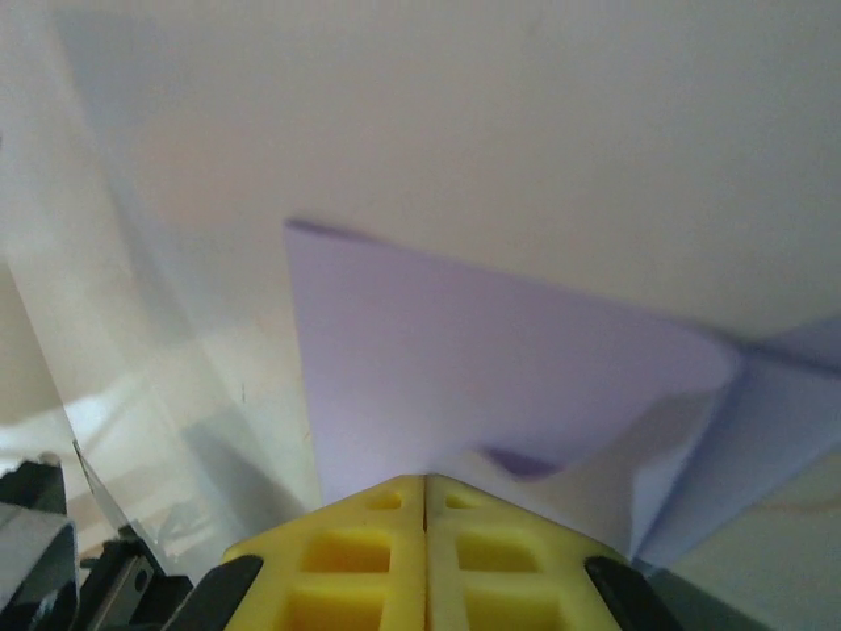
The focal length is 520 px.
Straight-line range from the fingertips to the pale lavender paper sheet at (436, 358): 1 inch.
